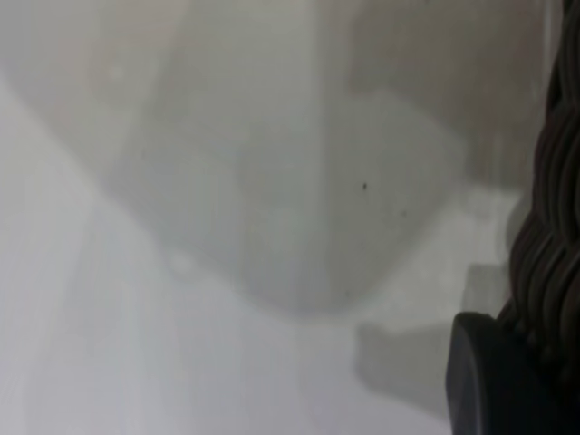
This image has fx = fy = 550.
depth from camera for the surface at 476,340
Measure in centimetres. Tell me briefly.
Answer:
It's roughly 11.1cm from the lens.
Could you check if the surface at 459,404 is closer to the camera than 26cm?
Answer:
yes
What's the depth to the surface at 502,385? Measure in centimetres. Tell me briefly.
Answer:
Looks like 9.4cm.
